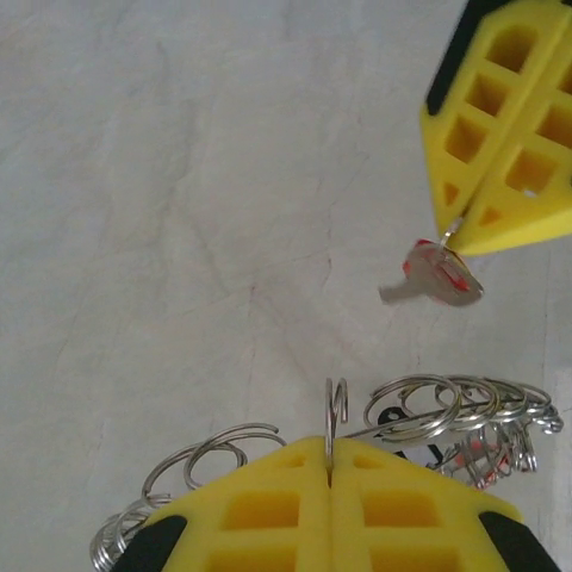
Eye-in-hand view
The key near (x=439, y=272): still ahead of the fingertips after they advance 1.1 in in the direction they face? Yep
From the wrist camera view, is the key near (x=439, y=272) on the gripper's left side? Nope
